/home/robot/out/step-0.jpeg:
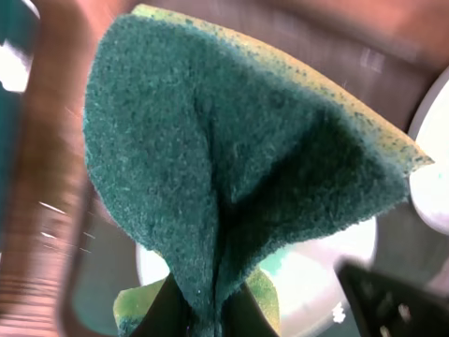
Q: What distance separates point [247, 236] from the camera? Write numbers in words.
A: Eight centimetres.
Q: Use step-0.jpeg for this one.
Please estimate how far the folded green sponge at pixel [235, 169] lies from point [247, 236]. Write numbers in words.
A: Two centimetres.
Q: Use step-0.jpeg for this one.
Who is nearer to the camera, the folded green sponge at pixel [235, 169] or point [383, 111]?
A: The folded green sponge at pixel [235, 169].
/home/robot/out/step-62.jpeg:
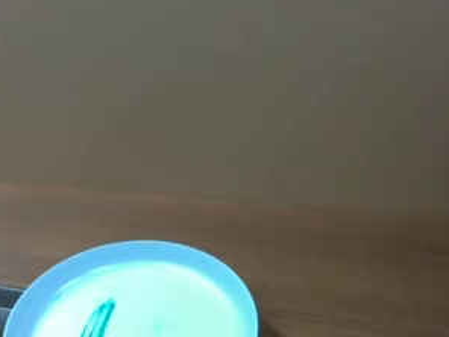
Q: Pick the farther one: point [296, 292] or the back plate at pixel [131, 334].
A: Point [296, 292].
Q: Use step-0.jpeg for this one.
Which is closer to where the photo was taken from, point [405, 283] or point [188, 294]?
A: Point [188, 294].
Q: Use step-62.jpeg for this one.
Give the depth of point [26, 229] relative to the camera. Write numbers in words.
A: Fifty-four centimetres.
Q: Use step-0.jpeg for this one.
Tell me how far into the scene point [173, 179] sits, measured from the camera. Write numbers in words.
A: Eight centimetres.
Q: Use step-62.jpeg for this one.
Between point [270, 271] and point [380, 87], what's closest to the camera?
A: Point [270, 271].
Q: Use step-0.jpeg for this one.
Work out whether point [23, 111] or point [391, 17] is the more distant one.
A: Point [391, 17].
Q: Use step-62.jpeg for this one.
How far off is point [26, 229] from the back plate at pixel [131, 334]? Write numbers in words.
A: Twenty-five centimetres.
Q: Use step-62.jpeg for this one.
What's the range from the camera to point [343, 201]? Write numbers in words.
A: Sixty-one centimetres.
